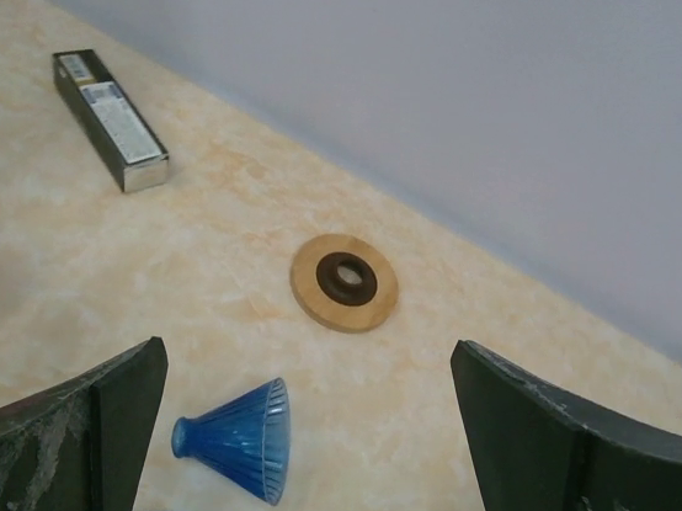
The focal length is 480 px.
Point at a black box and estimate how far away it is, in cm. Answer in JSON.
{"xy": [126, 142], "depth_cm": 49.5}
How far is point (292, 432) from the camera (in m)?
0.423
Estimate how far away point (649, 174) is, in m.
0.494
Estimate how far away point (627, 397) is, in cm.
56.4
